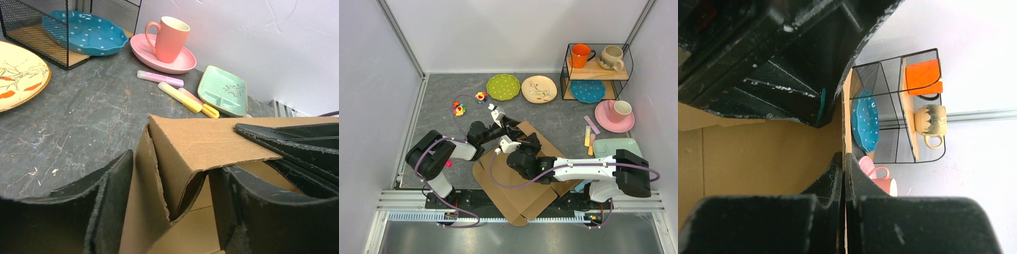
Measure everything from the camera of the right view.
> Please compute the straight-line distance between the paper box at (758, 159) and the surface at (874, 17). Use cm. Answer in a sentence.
They're about 18.0 centimetres apart.
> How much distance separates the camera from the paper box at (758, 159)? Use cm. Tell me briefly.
Around 20.3 centimetres.
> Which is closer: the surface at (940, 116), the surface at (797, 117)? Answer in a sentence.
It's the surface at (797, 117).
